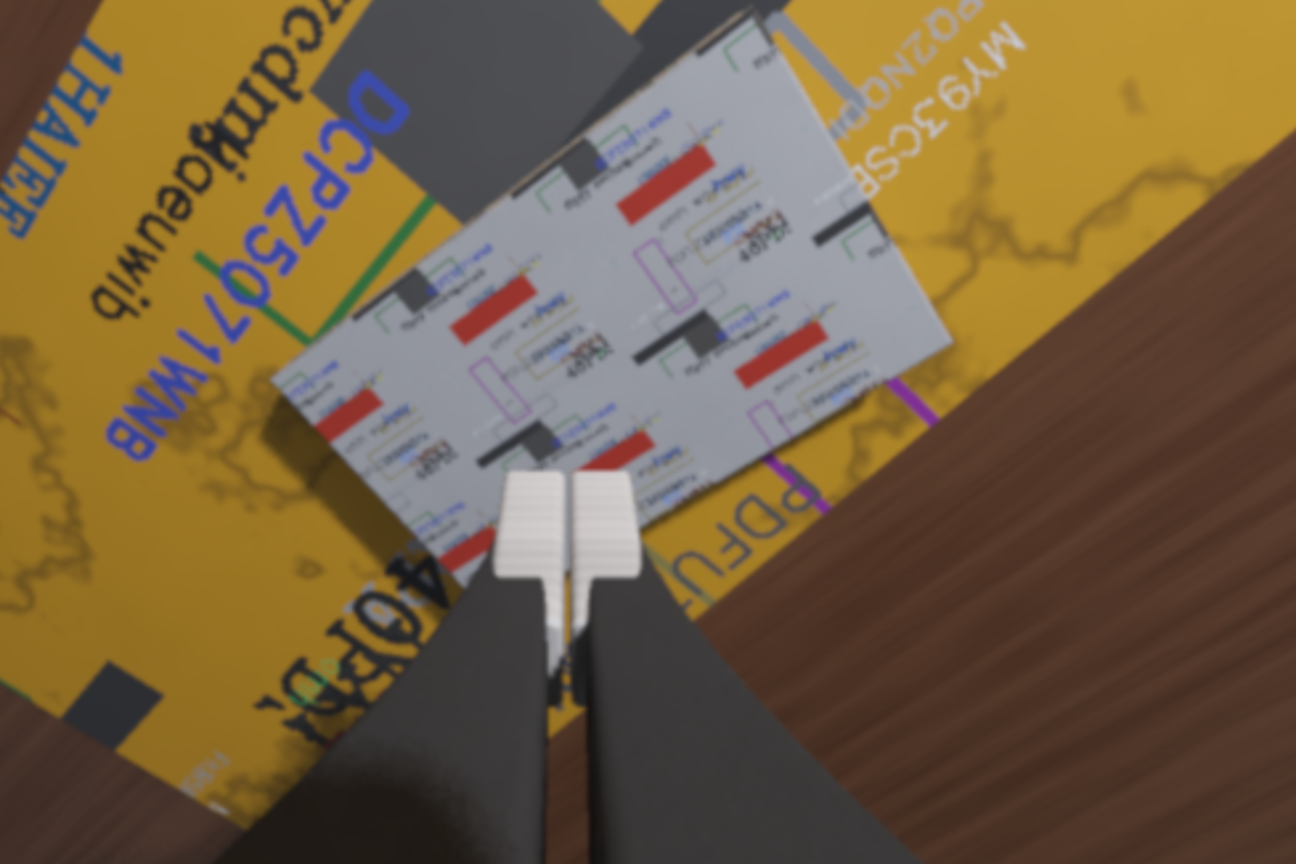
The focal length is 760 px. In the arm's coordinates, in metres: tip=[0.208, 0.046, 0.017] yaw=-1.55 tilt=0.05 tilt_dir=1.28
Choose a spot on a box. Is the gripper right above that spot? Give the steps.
Box: at (626, 311)
Spot straight below the gripper: (585, 320)
Error right in the picture ≈ 0.010 m
Error up in the picture ≈ 0.003 m
Picture right, in the arm's axes = (cos(yaw), sin(yaw)) = (cos(-1.55), sin(-1.55)) = (0.021, -1.000)
Picture up, in the arm's axes = (-sin(yaw), cos(yaw)) = (1.000, 0.021)
Move = error right × picture right + error up × picture up = 0.010 × (0.021, -1.000) + 0.003 × (1.000, 0.021) = (0.003, -0.010) m
Goal = tip + move = (0.208, 0.046) + (0.003, -0.010) = (0.211, 0.036) m
Length of the move = √(0.003² + (-0.010)²) = 0.010 m
Lined up (within 0.02 m)? 0.010 < 0.02, so yes
